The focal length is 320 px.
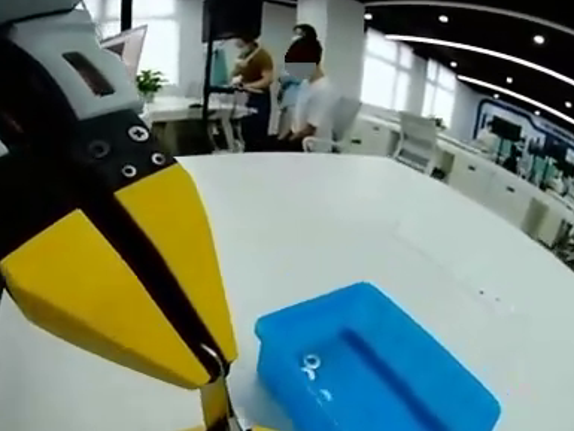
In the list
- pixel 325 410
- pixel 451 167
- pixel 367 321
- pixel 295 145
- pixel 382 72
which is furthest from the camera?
pixel 382 72

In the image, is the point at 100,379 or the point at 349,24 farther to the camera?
the point at 349,24

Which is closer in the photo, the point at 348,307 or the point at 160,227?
the point at 160,227

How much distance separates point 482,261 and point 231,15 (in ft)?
6.14

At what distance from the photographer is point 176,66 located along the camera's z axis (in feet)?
11.80

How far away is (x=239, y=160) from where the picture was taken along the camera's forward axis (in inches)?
31.51

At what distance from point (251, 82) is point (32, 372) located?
2.50 metres

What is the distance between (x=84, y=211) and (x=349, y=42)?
4.31m

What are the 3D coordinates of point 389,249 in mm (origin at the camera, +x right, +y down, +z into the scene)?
(162, 48, 474)

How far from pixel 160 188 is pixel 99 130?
0.02 m

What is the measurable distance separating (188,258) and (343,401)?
21.2cm

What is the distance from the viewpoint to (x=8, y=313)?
214 mm

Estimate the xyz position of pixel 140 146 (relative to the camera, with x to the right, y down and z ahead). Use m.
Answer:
(-0.036, -0.019, 0.072)

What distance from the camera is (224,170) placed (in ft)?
2.29

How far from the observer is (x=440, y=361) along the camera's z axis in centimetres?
21.1

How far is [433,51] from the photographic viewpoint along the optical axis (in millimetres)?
4774

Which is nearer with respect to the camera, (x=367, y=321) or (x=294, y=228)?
(x=367, y=321)

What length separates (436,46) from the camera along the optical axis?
4.57 metres

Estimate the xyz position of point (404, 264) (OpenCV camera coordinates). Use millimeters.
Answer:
(175, 65, 437)

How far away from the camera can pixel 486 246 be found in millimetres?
583

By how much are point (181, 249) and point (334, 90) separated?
2.16 metres

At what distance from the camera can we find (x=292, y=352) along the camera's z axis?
248 mm

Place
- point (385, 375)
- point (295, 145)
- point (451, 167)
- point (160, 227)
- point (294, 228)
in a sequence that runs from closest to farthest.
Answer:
point (160, 227) < point (385, 375) < point (294, 228) < point (295, 145) < point (451, 167)
